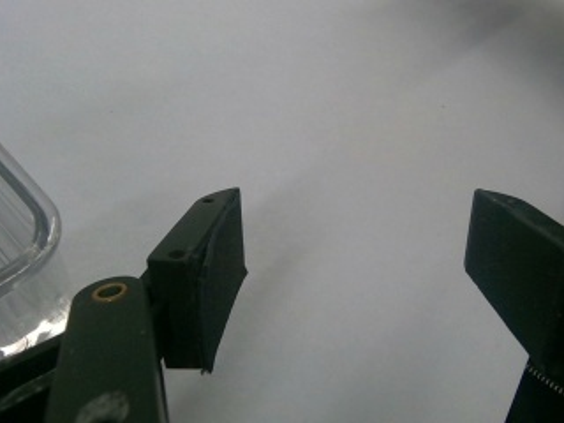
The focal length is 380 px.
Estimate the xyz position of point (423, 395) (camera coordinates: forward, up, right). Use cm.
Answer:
(15.4, -7.7, 5.9)

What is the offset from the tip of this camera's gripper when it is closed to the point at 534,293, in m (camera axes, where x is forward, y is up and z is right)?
(-0.033, -0.016, 0.034)

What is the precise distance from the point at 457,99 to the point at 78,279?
9.52 inches

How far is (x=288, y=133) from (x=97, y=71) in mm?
89

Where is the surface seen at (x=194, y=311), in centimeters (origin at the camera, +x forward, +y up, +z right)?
(7.3, -1.8, -1.6)

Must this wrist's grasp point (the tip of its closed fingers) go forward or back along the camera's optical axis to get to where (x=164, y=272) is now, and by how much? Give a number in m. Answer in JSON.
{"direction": "back", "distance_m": 0.038}

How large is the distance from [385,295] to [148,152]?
4.73 inches

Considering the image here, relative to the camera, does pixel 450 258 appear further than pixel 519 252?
Yes

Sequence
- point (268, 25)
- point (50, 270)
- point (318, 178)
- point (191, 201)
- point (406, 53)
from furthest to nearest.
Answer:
point (406, 53)
point (268, 25)
point (318, 178)
point (191, 201)
point (50, 270)

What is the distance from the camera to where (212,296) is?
0.264 feet

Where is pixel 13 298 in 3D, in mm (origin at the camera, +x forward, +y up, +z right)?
(130, -28, -86)

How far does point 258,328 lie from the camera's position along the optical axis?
14.7 centimetres

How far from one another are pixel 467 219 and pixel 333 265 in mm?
91

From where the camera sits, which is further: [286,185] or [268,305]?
[286,185]

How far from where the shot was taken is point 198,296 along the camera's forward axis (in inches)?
2.86

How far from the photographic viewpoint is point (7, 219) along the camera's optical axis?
5.51 inches

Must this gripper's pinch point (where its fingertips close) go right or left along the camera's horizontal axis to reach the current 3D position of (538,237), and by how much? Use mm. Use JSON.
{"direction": "right", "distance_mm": 35}

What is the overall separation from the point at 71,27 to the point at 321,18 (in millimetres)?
141

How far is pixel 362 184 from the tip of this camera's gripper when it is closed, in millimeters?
88

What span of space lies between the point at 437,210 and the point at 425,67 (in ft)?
0.371

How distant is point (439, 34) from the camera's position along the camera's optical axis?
0.919 feet

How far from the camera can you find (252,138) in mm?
186

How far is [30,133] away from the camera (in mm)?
156

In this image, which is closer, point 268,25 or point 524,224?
point 524,224

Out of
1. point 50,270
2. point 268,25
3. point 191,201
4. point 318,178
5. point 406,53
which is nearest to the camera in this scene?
point 50,270

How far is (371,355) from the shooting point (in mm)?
155

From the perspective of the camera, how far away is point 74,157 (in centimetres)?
15.7
